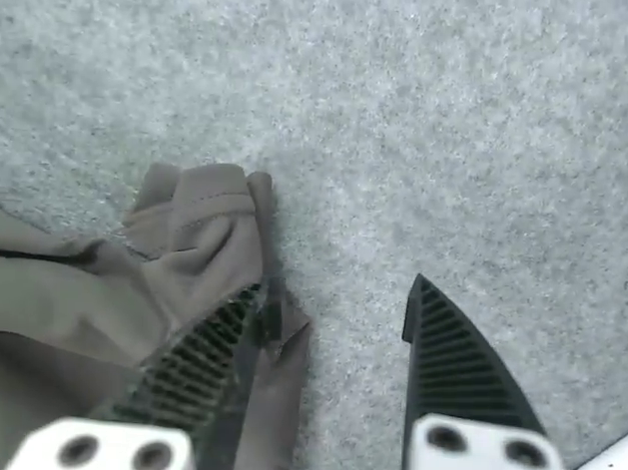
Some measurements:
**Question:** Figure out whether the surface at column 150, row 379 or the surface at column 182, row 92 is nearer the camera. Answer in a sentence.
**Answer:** The surface at column 150, row 379 is nearer.

